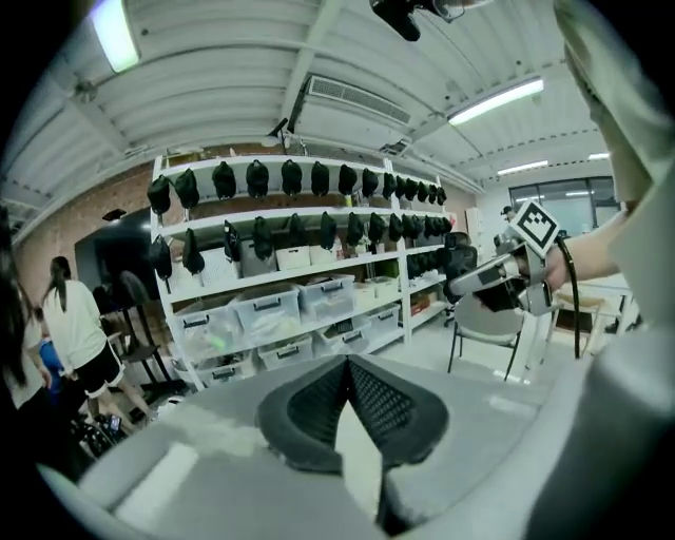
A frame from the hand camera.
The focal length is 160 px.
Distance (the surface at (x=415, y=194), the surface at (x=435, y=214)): 1.5 feet
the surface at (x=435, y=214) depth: 5.8 feet
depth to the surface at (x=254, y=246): 3.1 feet
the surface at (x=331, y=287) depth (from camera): 3.8 feet
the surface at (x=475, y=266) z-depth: 4.5 feet
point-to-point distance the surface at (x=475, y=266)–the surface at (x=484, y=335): 2.9 feet
